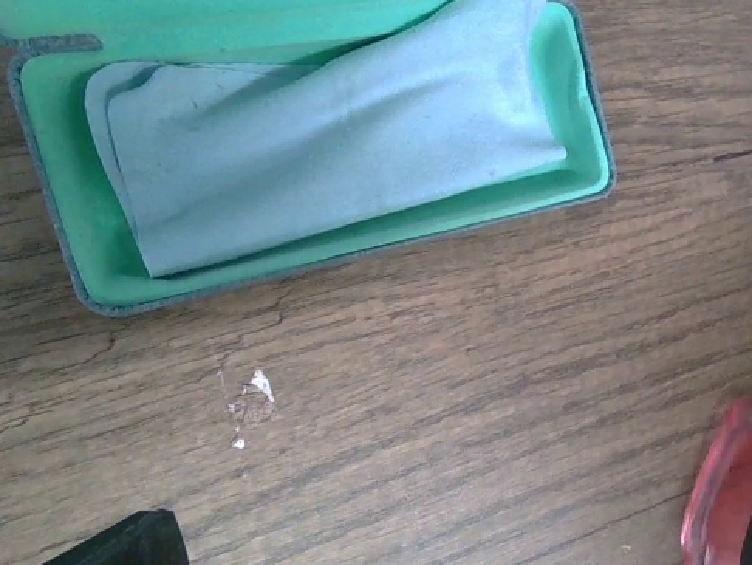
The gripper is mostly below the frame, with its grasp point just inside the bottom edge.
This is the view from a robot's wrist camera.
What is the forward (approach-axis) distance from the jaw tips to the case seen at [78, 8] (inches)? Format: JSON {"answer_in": 3.3}
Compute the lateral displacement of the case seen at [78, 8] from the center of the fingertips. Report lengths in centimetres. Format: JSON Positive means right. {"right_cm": -8.9}
